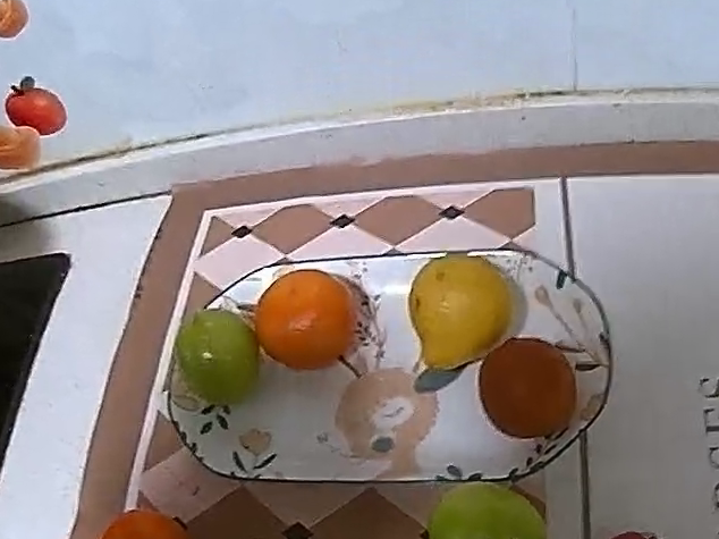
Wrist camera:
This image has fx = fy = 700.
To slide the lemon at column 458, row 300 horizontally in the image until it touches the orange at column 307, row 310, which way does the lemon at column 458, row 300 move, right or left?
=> left
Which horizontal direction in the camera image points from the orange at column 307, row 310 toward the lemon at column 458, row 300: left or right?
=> right
